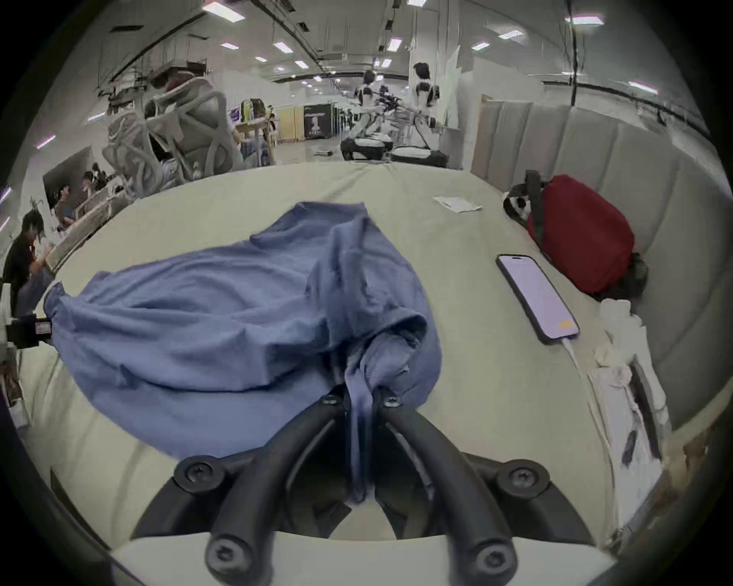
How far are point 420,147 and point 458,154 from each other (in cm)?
56.5

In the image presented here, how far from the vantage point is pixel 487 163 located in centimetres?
64.5

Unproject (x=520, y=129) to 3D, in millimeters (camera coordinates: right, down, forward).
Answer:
(467, -498, 422)

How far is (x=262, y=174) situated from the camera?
66.0cm

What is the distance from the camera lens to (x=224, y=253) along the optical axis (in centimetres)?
24.8

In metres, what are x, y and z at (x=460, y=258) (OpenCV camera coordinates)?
(0.135, -0.050, 0.293)

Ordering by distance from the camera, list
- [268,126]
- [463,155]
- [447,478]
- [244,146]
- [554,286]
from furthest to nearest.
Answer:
[463,155] > [268,126] > [244,146] > [554,286] > [447,478]

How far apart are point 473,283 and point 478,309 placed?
1.82 inches

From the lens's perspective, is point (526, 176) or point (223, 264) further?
point (526, 176)

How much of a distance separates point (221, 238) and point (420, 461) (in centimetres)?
40.7

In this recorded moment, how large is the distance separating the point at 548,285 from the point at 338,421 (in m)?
0.333

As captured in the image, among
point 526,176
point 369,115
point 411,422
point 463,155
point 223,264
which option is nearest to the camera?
point 411,422

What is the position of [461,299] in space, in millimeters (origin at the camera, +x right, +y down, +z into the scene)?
(109, 8, 236)

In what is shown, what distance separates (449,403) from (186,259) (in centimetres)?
36.2

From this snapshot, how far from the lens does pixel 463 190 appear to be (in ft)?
1.784

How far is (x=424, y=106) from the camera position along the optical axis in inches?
72.72

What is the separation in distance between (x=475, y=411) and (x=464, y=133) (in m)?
3.148

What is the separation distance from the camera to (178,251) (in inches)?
11.46

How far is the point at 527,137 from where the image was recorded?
0.410 metres

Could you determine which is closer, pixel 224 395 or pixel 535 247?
pixel 224 395

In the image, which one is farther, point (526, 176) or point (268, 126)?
point (268, 126)

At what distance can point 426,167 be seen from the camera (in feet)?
2.492

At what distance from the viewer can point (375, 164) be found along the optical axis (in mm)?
740
